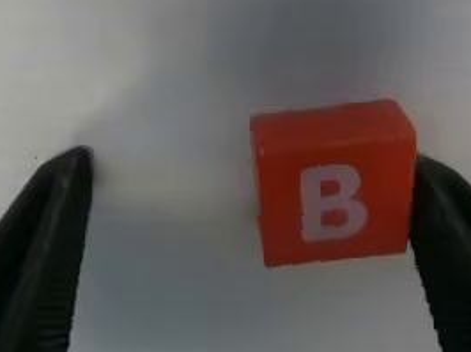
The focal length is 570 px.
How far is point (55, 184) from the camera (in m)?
0.108
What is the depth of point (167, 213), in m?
0.132
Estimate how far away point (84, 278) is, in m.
0.143
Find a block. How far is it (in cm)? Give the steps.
Location: (335, 153)
Edge pixels: (259, 190), (414, 174)
Span in the image = √((414 - 259)² + (190 - 174)²) = 156 px
True span ≈ 2.9 cm
Depth = focal length × true span / span in the image = 570 × 2.9 / 156 = 10.6 cm
